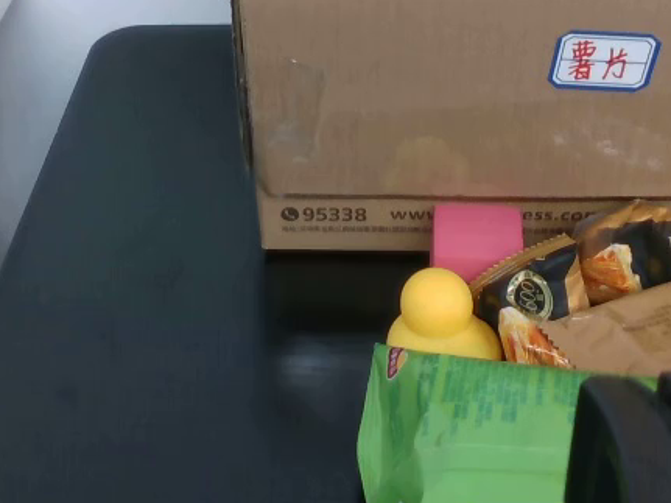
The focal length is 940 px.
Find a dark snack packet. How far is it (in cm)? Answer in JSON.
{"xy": [642, 246], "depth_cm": 38.4}
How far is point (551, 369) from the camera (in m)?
0.314
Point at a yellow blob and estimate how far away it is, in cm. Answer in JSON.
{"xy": [438, 324], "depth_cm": 36.6}
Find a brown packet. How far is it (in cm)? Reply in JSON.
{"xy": [534, 287], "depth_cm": 37.3}
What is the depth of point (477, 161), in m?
0.389
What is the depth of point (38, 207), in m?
0.494
